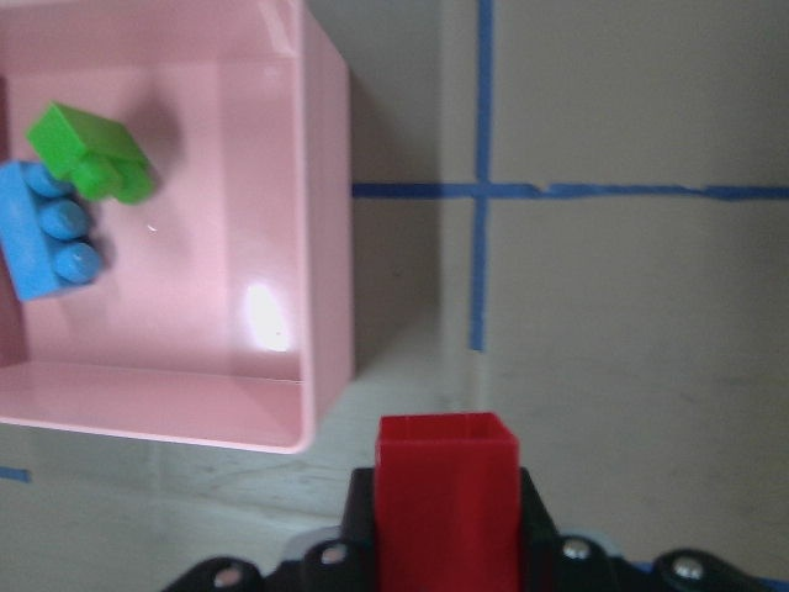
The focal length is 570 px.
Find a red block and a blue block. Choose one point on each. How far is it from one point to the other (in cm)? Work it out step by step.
Red block: at (448, 469), depth: about 12.8 cm
Blue block: at (42, 222), depth: about 39.9 cm
Offset in the image plane: about 27.4 cm
Depth offset = 39.9 - 12.8 = 27.1 cm
Straight-line distance = sqrt(offset in the image plane^2 + depth offset^2) = sqrt(27.4^2 + 27.1^2) = 38.5 cm
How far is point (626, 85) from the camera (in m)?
0.336
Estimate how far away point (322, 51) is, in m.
0.309
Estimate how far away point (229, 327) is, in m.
0.407
